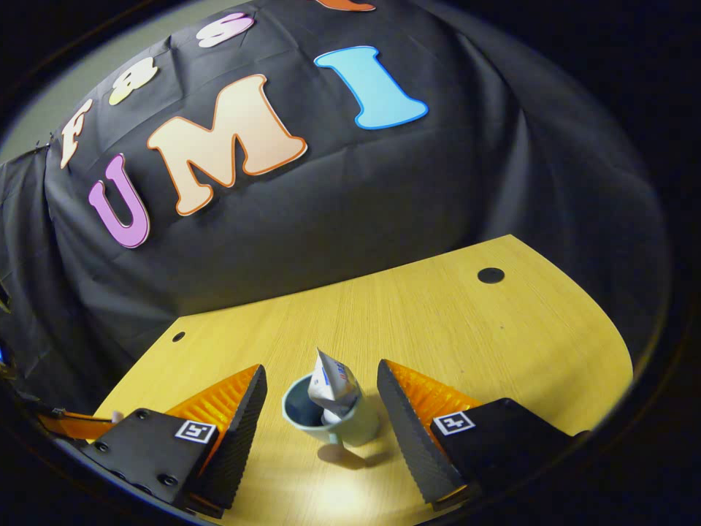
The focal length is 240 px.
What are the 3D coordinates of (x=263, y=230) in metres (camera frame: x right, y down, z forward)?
(-0.204, -0.089, 0.519)

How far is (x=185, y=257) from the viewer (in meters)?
0.542

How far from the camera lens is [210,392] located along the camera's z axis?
0.090 meters

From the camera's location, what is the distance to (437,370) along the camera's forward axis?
9.92 inches

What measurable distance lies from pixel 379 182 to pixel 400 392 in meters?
0.464

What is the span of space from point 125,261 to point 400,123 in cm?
88.0

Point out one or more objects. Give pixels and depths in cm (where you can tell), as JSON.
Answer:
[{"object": "pale blue-green cup", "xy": [354, 427], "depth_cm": 16.1}, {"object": "wooden desktop", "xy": [507, 329], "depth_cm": 26.1}, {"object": "crumpled white toothpaste tube", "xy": [331, 383]}]

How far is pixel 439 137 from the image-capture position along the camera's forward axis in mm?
429

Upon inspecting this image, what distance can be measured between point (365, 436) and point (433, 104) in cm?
67.0

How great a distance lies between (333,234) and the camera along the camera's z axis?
20.61 inches

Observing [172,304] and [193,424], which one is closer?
[193,424]

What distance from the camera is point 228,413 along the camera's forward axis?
0.076m

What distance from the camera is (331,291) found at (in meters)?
0.523

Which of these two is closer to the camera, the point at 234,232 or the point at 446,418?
the point at 446,418

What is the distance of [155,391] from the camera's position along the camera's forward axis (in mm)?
309

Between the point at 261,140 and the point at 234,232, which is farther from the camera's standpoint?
the point at 234,232

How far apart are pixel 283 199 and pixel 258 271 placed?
0.716ft

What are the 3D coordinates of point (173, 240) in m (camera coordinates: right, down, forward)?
(-0.493, -0.076, 0.517)
